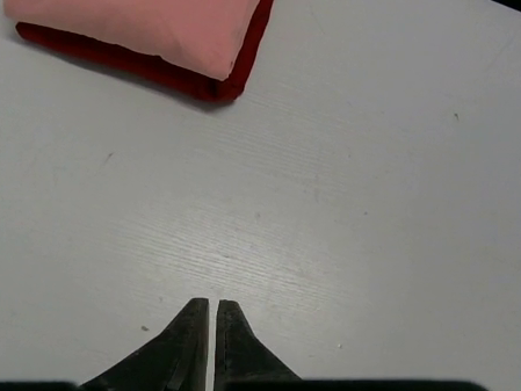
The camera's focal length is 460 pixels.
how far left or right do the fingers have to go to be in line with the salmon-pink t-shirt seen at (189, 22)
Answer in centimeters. left 3 centimeters
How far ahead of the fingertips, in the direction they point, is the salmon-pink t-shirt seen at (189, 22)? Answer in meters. approximately 0.33 meters
